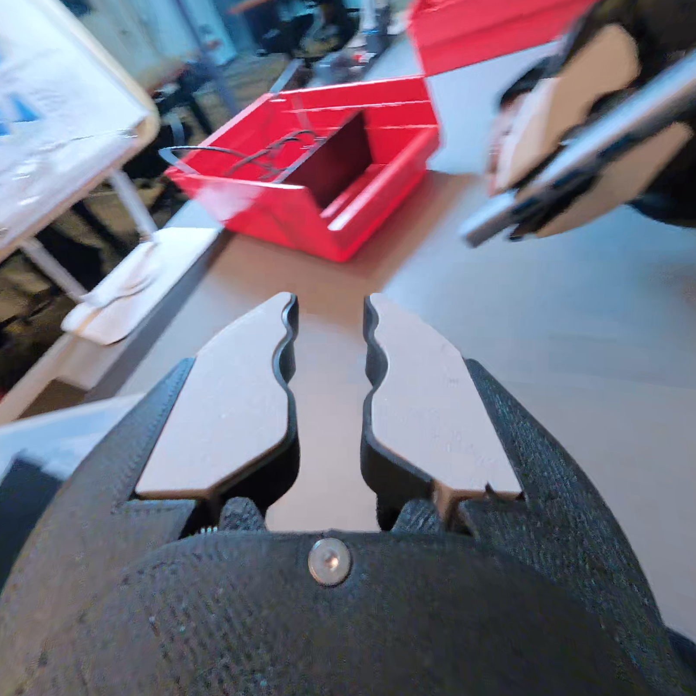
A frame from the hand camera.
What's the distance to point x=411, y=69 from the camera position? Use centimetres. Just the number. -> 70.4
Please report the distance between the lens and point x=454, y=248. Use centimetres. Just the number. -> 34.5
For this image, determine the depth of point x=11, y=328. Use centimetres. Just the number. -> 208.4
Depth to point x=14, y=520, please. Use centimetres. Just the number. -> 24.4
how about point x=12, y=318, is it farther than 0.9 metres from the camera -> yes
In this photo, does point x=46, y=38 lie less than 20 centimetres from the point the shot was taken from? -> no
